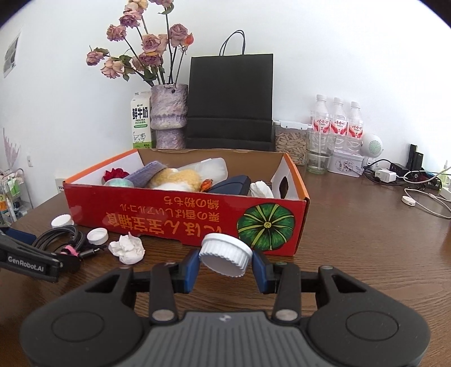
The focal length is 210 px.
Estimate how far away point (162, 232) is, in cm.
23.9
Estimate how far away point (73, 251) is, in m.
0.19
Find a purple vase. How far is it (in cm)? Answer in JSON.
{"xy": [168, 115], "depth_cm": 59.8}
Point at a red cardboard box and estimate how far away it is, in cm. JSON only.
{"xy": [135, 209], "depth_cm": 22.9}
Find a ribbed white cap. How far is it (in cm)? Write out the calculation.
Pixel: (225, 255)
Opposite edges: (201, 243), (248, 265)
Apparent size = sqrt((248 - 201)^2 + (265 - 243)^2) = 52 px
True size ≈ 3.6 cm
Depth = focal length * true size / apparent size = 210 * 3.6 / 52 = 14.5 cm
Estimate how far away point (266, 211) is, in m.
0.20
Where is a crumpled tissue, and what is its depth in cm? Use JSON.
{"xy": [127, 248], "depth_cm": 20.6}
